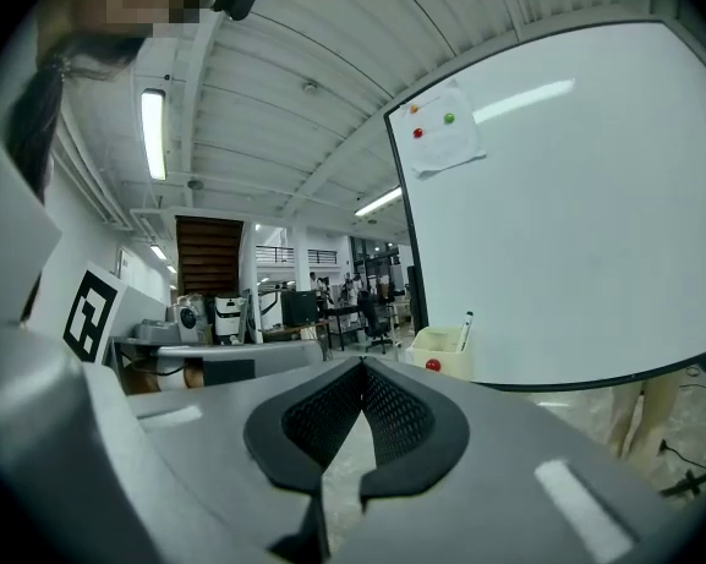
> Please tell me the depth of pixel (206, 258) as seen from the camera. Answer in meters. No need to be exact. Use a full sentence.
Measured from the camera, pixel (206, 258) is 2.92 meters away.
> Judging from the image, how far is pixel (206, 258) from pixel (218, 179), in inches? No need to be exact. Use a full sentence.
The distance from pixel (206, 258) to pixel (218, 179) is 68 inches.
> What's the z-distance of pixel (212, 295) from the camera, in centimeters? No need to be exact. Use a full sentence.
Pixel (212, 295) is at a depth of 335 centimeters.
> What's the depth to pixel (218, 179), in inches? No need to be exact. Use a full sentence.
Seen from the camera, pixel (218, 179) lies at a depth of 72 inches.
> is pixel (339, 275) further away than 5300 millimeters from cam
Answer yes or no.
no
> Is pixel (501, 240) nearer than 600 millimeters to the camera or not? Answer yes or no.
yes
